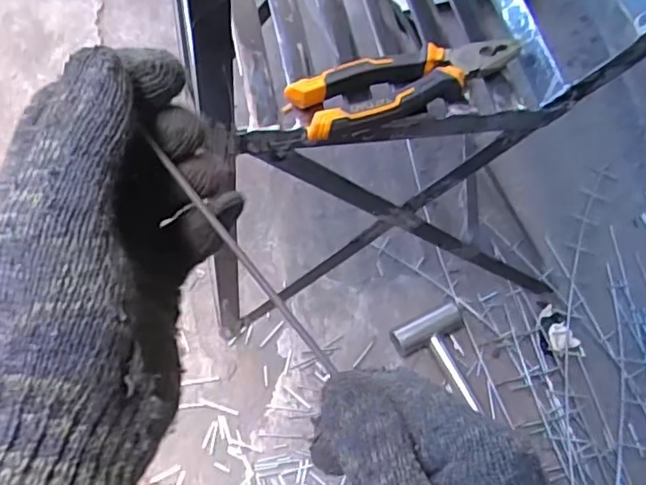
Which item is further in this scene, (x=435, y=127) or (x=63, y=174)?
(x=435, y=127)

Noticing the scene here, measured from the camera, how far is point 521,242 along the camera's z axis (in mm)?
852

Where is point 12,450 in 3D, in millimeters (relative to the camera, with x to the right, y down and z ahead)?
(-88, 59, 170)

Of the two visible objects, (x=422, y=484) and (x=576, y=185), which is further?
(x=576, y=185)

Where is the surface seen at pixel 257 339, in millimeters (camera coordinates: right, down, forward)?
(-88, 130, 802)

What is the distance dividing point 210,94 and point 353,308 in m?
0.497

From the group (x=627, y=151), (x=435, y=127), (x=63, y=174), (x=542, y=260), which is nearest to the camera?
(x=63, y=174)

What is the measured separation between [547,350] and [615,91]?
50.0 cm

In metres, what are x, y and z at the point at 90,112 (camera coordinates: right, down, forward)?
(-0.074, -0.041, 0.190)

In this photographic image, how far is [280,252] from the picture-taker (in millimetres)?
869

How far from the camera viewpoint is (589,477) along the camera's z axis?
0.742 metres

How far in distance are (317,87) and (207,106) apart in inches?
3.42

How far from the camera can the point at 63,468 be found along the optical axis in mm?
176

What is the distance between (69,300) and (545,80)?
0.422 meters

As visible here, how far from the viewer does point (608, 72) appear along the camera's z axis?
45.1cm

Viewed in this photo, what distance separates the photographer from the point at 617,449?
759 mm

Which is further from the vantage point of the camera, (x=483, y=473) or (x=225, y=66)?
(x=225, y=66)

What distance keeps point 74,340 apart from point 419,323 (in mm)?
655

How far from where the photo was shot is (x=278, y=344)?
0.801 meters

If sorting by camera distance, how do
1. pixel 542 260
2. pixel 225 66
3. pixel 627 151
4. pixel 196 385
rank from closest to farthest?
pixel 225 66
pixel 196 385
pixel 542 260
pixel 627 151

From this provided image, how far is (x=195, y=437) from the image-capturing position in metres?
0.746

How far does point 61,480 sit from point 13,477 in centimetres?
1.3

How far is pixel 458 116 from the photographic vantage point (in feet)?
1.536
